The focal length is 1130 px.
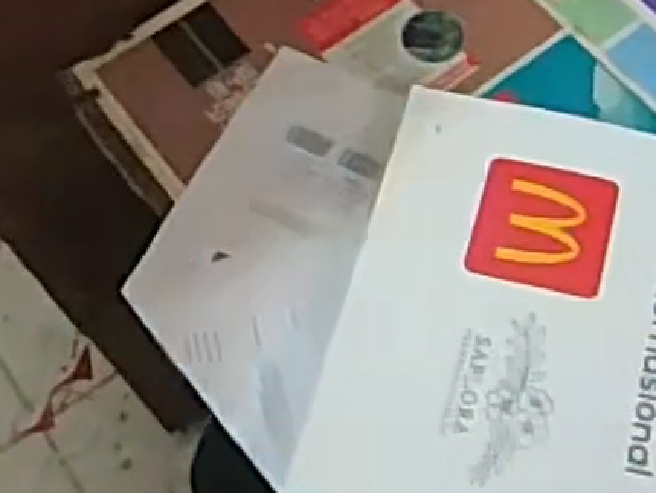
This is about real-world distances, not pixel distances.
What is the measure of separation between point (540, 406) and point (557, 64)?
0.704 feet

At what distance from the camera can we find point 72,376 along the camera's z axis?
52.64 inches

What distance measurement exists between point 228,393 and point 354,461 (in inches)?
3.59

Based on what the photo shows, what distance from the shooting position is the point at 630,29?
617 mm

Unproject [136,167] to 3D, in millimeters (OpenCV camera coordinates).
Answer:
(-101, -42, 607)

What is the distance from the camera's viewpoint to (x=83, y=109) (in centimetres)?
62.5

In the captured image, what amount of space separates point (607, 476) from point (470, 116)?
0.628ft

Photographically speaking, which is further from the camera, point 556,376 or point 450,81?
point 450,81

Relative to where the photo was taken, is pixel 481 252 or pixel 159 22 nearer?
pixel 481 252

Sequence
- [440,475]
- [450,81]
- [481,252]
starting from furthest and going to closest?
[450,81] → [481,252] → [440,475]

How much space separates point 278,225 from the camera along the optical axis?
0.583 metres

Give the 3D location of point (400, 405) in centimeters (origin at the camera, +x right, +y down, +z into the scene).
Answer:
(3.2, 6.9, 49.1)

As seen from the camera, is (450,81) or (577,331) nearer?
(577,331)

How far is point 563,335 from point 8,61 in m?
0.402

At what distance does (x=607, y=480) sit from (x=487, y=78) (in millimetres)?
238

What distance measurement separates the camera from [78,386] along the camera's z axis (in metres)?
1.325

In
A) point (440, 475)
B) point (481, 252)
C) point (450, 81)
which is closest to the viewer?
point (440, 475)

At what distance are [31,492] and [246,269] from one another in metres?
0.804

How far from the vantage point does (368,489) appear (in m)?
0.478

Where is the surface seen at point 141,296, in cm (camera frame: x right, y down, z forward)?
(-9.3, 2.5, 57.2)

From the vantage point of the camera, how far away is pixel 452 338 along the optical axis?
0.507 meters

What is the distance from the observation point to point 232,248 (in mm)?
579

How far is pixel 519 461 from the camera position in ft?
1.581
